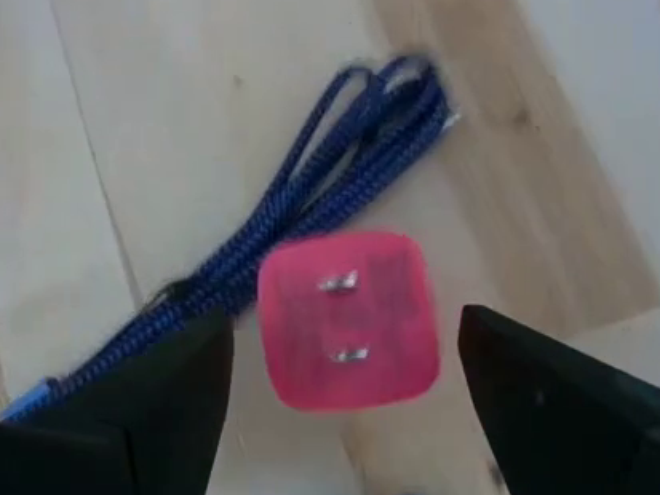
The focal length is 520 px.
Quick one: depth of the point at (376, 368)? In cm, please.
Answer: The point at (376, 368) sits about 10.1 cm away.
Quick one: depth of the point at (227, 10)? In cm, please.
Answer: The point at (227, 10) sits about 15.7 cm away.
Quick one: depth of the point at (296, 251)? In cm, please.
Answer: The point at (296, 251) sits about 10.8 cm away.
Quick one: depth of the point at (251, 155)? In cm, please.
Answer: The point at (251, 155) sits about 14.9 cm away.
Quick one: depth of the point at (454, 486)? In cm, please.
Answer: The point at (454, 486) sits about 13.2 cm away.
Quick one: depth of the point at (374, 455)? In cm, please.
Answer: The point at (374, 455) sits about 13.4 cm away.
